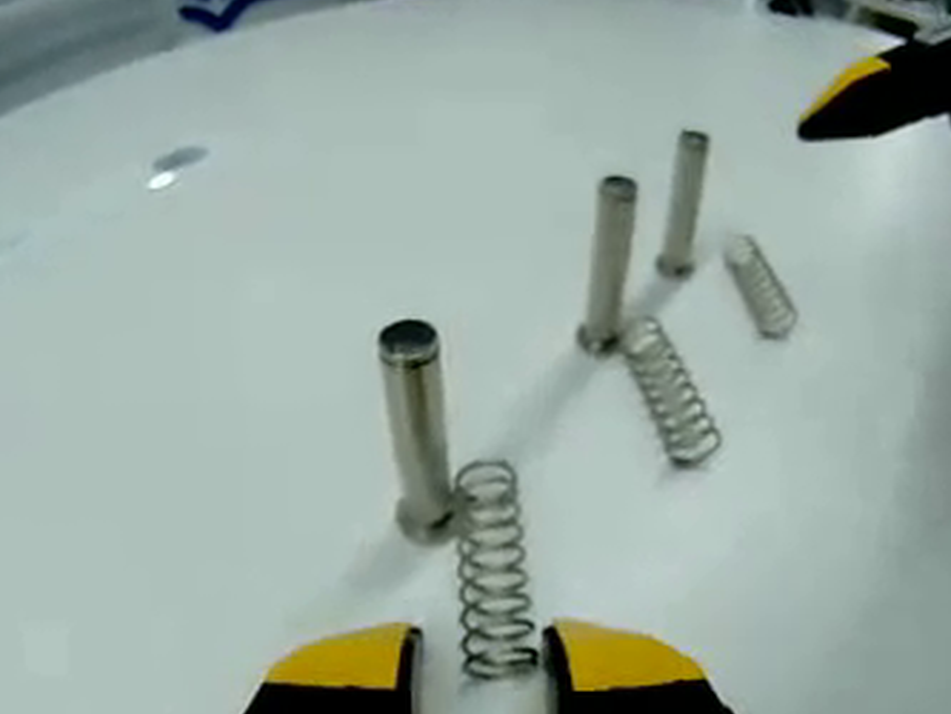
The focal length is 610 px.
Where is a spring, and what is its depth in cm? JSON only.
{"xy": [492, 555], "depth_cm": 14.0}
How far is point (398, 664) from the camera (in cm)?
8.6
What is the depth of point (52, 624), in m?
0.117
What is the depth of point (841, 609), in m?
0.118
